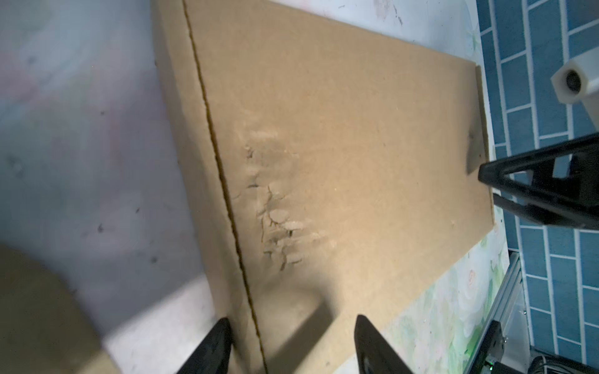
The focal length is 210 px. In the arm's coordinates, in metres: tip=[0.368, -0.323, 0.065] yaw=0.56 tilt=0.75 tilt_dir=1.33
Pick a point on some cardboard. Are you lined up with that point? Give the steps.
Cardboard: pixel (325, 120)
Where the gripper would land, going straight down: (289, 326)
Error right in the picture ≈ 0.021 m
Error up in the picture ≈ 0.090 m
Picture right, in the arm's axes = (cos(yaw), sin(yaw)) = (cos(0.56), sin(0.56)) = (0.847, 0.531)
Picture up, in the arm's axes = (-sin(yaw), cos(yaw)) = (-0.531, 0.847)
Move = error right × picture right + error up × picture up = 0.021 × (0.847, 0.531) + 0.090 × (-0.531, 0.847) = (-0.030, 0.087) m
Target = tip + move = (0.368, -0.323) + (-0.030, 0.087) = (0.338, -0.236) m
Distance to move = √((-0.030)² + 0.087²) = 0.092 m
Lined up (within 0.02 m)? 0.092 ≥ 0.02, so no
